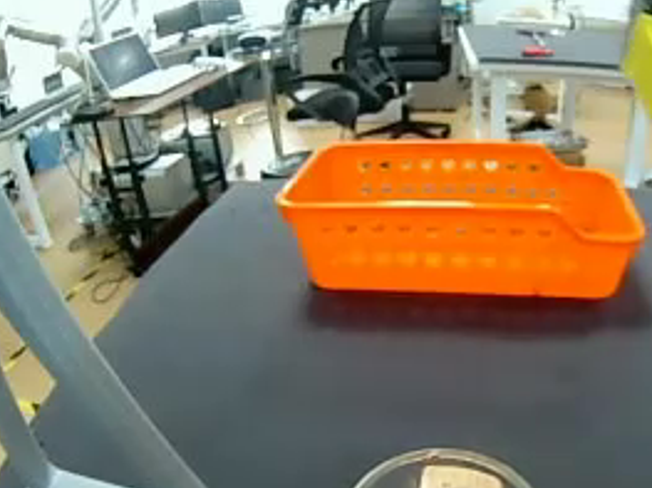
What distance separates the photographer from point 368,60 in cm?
239.7

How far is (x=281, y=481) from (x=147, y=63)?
2280 millimetres

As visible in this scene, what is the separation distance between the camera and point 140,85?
2.013m

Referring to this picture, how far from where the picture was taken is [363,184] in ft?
1.765

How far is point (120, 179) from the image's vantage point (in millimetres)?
2478

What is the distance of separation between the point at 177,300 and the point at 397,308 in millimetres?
212

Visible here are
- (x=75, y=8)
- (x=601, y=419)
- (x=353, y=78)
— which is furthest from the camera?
(x=75, y=8)

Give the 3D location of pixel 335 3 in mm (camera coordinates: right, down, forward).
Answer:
(-10, -2094, 4252)

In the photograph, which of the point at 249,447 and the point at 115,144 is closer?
the point at 249,447

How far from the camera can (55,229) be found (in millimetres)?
2995

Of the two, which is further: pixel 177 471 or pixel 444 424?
pixel 444 424

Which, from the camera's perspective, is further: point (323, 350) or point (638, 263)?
point (638, 263)

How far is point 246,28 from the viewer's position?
4.876 metres

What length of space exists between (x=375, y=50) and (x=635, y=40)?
248.8 cm

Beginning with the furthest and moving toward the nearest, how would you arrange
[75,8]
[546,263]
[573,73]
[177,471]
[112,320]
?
[75,8] > [573,73] > [112,320] > [546,263] > [177,471]

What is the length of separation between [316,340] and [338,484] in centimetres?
13.7

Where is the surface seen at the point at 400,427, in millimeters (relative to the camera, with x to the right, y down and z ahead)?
(45, 114, 313)

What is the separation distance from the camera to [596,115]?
11.600 ft

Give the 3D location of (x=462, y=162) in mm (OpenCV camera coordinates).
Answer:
(130, -83, 502)

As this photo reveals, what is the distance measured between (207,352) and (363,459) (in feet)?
0.558

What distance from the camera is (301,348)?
39.8 cm

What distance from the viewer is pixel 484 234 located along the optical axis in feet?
1.258

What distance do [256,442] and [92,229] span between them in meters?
2.831
